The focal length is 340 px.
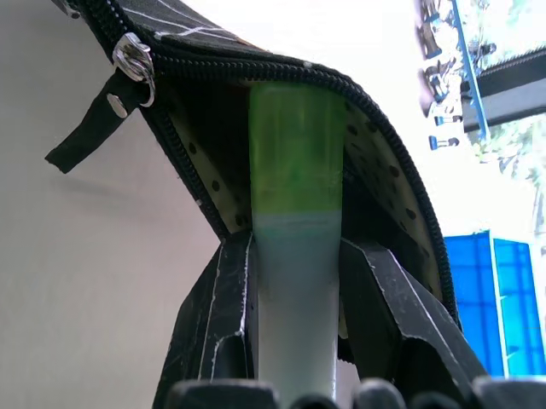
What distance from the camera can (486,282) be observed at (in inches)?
13.35

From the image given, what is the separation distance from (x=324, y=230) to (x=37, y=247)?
11.8 cm

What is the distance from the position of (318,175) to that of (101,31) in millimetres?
61

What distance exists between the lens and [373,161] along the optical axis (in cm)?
9.6

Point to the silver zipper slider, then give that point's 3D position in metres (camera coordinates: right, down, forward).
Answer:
[130,56], at (-0.031, -0.033, 0.075)

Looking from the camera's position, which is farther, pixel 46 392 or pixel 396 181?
pixel 46 392

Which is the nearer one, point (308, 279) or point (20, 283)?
point (308, 279)

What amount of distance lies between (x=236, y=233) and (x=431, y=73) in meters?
0.52

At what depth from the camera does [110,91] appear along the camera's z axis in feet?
0.27

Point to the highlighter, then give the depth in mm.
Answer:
(295, 290), 89 mm

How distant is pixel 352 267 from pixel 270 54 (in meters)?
0.05

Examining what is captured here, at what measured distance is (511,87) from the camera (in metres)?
0.75

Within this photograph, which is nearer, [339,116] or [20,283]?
[339,116]

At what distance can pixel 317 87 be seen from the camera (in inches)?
3.05

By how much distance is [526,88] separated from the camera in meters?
0.75

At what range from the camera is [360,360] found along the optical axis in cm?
7.2

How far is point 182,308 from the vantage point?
0.06 metres

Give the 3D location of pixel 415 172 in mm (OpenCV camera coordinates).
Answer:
(39, -9, 90)

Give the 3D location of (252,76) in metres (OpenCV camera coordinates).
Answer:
(-0.004, -0.028, 0.074)
